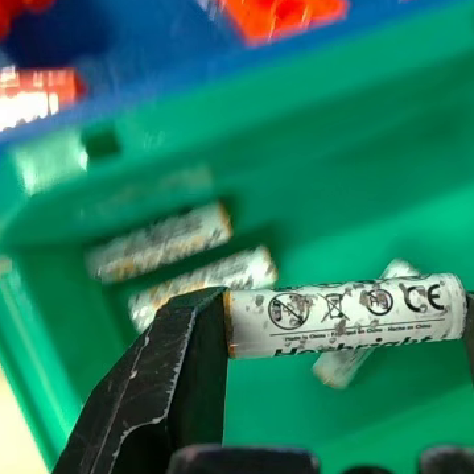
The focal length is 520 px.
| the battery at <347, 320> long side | 5 cm |
